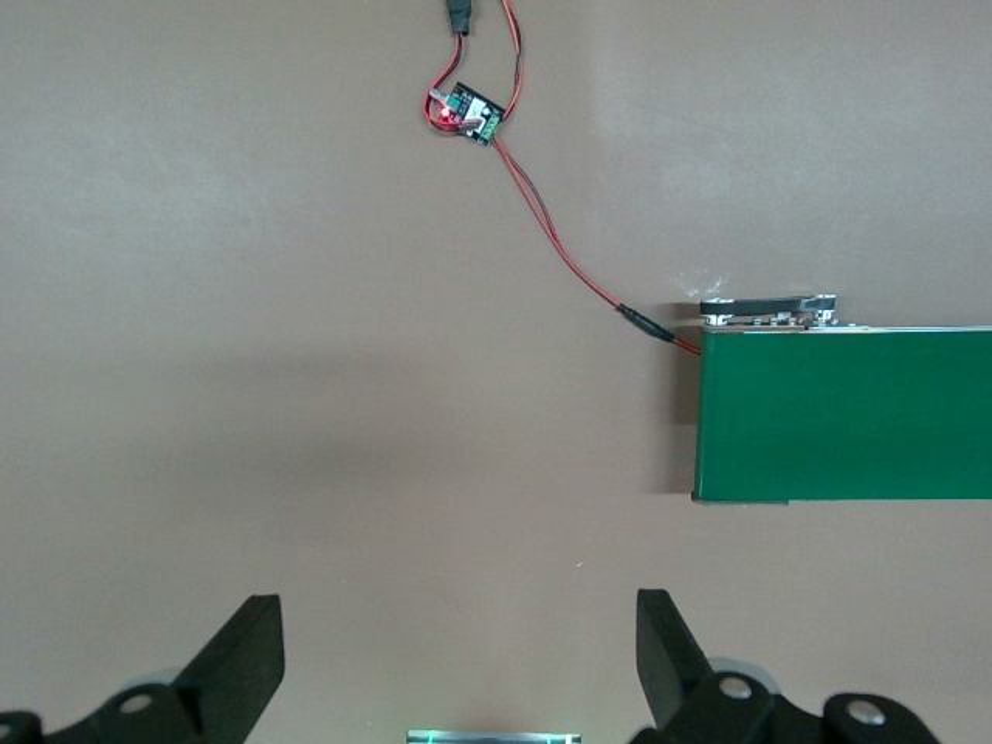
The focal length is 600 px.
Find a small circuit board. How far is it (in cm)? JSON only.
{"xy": [467, 107], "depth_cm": 51.9}
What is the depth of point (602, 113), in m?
0.52
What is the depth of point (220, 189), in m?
0.55
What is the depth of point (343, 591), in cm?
63.8
